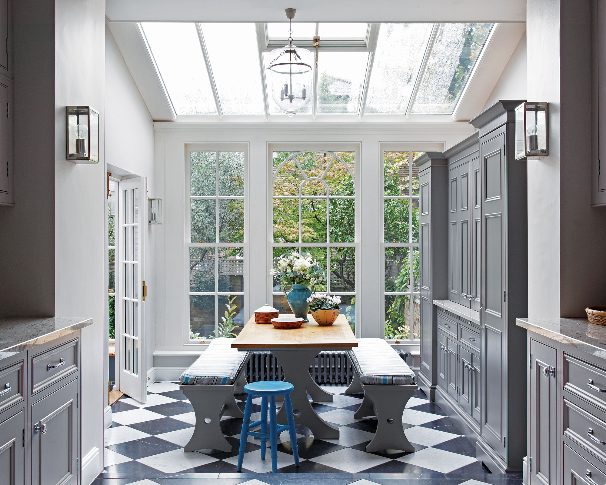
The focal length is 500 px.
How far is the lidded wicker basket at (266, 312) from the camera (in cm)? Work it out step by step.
Opposite edges: (254, 313), (279, 313)
Real span ≈ 21.9 cm
Span in the image = 279 − 254 = 25 px
Depth = focal length × real span / span in the image = 500 × 21.9 / 25 = 438.0 cm
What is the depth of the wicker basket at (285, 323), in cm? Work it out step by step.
Opposite edges: (271, 323), (303, 322)
Real span ≈ 25.9 cm
Span in the image = √((303 − 271)² + (323 − 322)²) = 32 px
Depth = focal length × real span / span in the image = 500 × 25.9 / 32 = 404.7 cm
